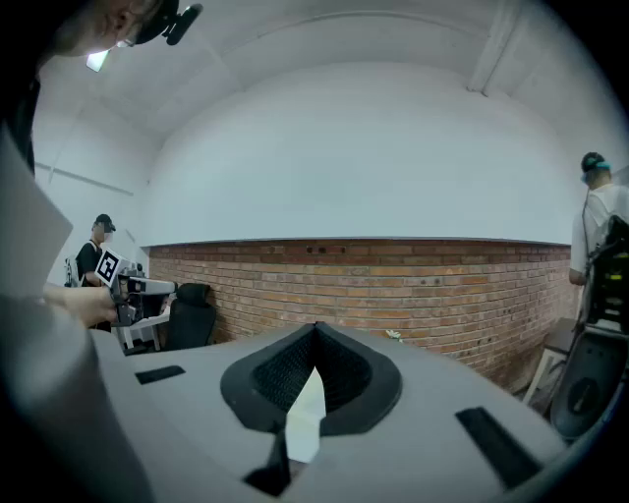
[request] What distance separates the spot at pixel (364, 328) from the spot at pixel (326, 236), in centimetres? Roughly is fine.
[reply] 56
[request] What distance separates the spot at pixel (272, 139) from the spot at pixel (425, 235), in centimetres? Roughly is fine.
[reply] 106
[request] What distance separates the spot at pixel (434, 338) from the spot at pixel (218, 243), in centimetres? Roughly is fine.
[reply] 162
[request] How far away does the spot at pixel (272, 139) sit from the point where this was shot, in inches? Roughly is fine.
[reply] 32
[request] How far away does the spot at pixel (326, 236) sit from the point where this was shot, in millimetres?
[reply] 709
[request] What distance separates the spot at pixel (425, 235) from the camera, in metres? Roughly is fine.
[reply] 0.60
